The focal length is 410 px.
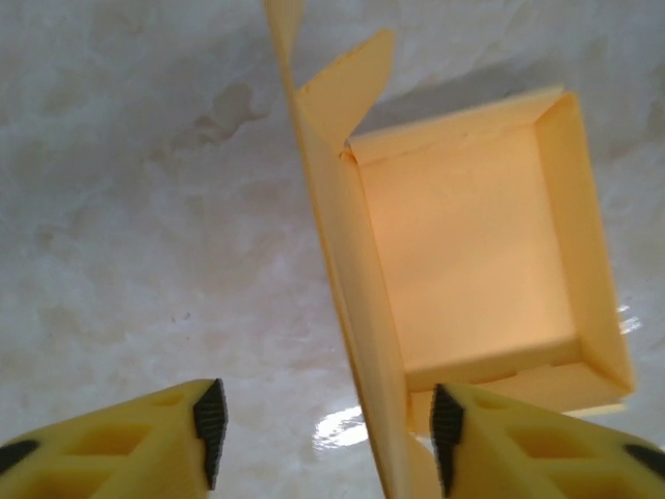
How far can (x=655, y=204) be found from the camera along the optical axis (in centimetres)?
21.8

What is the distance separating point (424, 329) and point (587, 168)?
0.392ft

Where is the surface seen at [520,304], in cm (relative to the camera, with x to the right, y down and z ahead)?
(11.0, 2.9, 23.1)

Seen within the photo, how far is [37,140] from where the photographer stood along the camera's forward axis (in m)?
0.262

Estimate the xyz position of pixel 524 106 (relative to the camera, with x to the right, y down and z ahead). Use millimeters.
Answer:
(102, -75, 209)

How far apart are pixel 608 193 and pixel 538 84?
0.071 m

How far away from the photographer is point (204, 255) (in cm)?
25.4

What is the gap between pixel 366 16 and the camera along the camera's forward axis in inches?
9.04

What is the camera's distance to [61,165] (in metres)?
0.262

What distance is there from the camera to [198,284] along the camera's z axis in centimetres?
25.6

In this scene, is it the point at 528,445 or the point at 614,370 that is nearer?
the point at 528,445

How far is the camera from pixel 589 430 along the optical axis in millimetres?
67

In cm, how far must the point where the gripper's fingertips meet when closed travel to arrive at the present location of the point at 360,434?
17.5

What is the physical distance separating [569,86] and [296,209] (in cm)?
16.5

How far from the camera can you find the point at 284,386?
254mm

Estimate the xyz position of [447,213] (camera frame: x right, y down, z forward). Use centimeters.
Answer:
(6.9, -2.2, 23.1)

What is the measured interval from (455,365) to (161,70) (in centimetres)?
25.0

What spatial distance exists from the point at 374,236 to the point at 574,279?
112mm

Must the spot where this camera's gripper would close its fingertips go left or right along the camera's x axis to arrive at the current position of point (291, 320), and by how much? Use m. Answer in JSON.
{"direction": "left", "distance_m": 0.022}

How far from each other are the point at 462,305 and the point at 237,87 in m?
0.184

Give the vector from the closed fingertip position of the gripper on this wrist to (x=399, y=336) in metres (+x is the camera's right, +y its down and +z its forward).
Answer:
(0.043, 0.015, 0.147)

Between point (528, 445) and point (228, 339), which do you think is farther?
point (228, 339)

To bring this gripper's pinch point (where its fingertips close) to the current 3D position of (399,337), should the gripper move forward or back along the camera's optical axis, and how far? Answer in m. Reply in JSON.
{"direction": "forward", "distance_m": 0.147}

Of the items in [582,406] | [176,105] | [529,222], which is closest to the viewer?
[582,406]

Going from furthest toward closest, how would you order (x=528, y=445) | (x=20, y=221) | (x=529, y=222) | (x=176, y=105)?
1. (x=20, y=221)
2. (x=176, y=105)
3. (x=529, y=222)
4. (x=528, y=445)

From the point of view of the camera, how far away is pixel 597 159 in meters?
0.220
